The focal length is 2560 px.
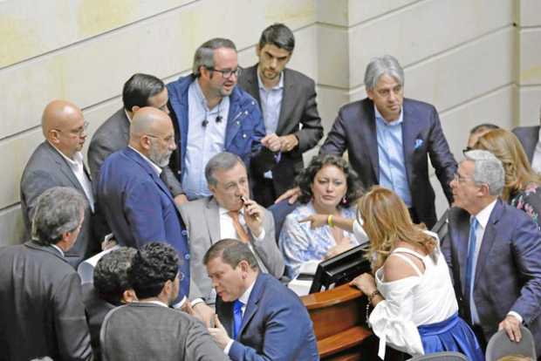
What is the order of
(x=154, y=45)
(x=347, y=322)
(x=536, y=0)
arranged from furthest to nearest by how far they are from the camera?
1. (x=536, y=0)
2. (x=154, y=45)
3. (x=347, y=322)

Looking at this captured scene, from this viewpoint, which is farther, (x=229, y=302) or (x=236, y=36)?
(x=236, y=36)

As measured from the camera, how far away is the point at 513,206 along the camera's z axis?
13680 millimetres

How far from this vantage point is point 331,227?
13.9 meters

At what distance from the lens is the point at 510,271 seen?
13016 millimetres

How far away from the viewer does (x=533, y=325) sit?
516 inches

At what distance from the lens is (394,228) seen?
40.0 feet

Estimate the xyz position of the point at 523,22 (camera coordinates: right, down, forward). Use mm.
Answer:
(1898, -1190, 19219)

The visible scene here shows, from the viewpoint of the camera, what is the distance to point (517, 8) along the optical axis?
19203 millimetres

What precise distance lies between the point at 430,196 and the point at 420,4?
2740 millimetres

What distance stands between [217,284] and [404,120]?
4.23 m

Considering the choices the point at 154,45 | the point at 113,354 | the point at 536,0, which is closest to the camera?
the point at 113,354

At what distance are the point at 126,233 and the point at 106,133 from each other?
1.25 metres

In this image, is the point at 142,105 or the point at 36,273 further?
the point at 142,105

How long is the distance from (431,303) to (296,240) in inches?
71.1

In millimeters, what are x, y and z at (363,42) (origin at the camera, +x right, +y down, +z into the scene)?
(632, -940, 17391)

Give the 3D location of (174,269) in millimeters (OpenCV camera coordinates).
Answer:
(-403, 370, 10695)

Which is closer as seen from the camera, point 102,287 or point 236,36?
point 102,287

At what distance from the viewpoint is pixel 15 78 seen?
13.9m

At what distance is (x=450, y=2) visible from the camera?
725 inches

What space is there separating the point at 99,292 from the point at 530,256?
253 cm

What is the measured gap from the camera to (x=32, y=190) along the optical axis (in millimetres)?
13109

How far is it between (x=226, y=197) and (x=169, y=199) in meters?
0.53
